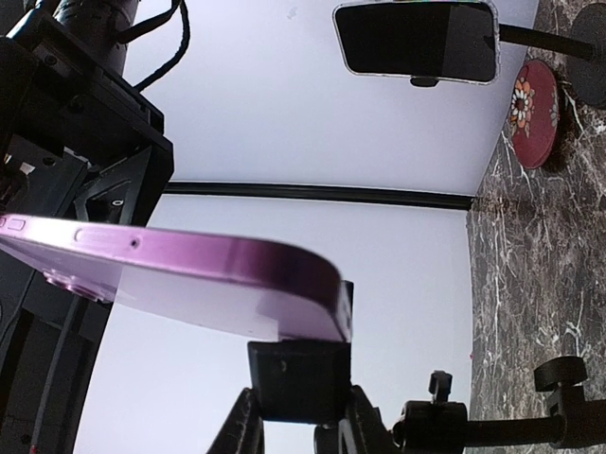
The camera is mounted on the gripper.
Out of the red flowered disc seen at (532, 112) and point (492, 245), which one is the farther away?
point (492, 245)
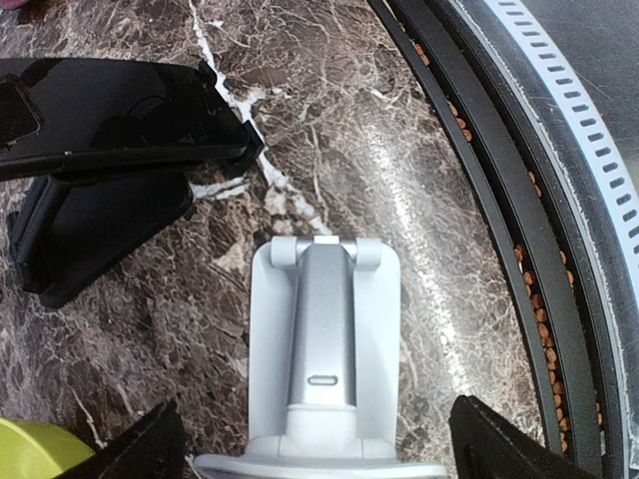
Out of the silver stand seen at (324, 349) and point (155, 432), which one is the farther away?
the silver stand seen at (324, 349)
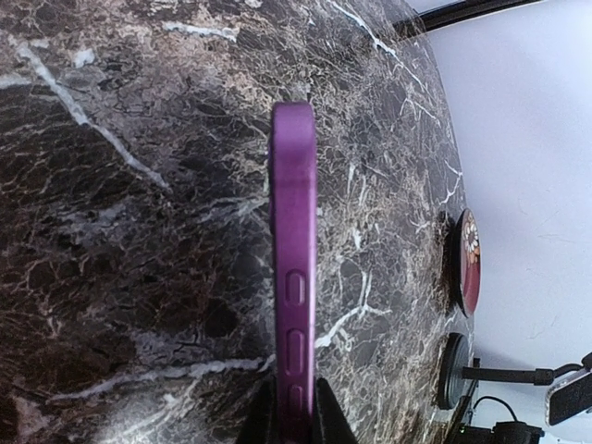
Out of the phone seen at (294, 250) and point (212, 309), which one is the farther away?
point (212, 309)
